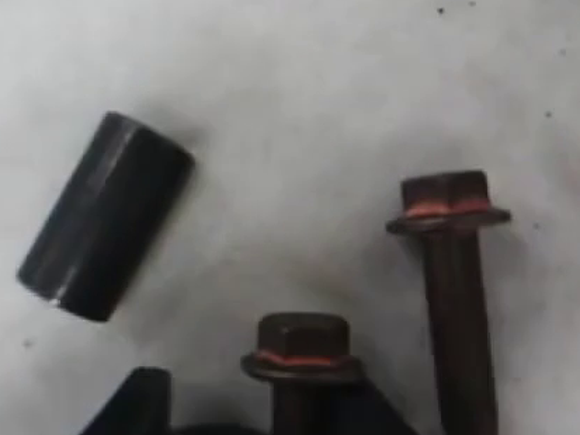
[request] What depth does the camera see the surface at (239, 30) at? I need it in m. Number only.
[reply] 0.13
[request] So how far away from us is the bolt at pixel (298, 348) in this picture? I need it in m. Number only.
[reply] 0.11
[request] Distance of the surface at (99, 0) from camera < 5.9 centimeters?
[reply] Nope
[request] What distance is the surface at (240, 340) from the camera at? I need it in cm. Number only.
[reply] 13
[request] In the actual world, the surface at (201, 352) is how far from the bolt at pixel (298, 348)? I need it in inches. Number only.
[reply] 1
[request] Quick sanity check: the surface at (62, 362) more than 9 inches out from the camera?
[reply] Nope
